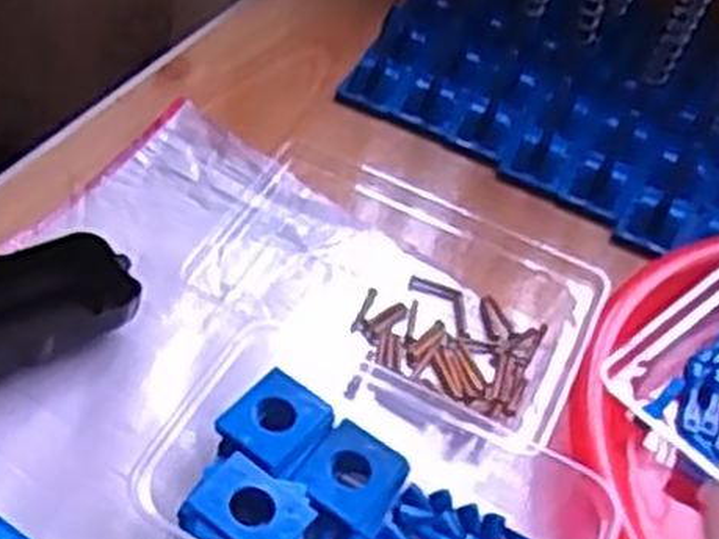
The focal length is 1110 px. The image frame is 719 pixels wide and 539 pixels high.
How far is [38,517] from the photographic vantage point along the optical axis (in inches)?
16.83

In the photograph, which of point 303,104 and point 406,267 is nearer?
point 406,267

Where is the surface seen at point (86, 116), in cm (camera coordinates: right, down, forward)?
(-15.2, -8.5, 60.2)

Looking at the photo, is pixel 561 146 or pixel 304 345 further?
pixel 561 146

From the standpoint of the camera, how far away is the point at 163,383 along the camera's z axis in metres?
0.483

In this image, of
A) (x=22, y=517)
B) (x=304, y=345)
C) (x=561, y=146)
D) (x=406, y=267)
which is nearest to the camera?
(x=22, y=517)

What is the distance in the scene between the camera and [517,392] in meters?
0.519

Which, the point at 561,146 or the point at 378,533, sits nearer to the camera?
the point at 378,533

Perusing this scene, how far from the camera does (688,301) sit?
53.3 cm

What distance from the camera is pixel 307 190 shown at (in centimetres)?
58.8

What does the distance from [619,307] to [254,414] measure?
184 millimetres

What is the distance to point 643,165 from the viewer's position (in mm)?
656

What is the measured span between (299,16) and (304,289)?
239mm

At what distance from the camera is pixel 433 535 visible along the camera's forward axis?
0.452m

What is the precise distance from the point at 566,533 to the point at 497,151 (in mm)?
256

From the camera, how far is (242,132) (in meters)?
0.626

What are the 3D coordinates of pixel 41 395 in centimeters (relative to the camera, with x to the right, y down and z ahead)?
(-13.7, 5.5, 46.6)

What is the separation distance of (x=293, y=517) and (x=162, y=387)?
3.77 inches

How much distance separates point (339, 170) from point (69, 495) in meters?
0.254

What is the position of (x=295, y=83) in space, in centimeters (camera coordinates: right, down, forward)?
(-3.9, -11.2, 66.6)

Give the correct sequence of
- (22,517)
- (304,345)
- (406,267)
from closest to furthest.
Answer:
(22,517) < (304,345) < (406,267)

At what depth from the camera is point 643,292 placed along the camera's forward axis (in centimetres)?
54.0

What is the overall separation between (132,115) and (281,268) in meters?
0.136
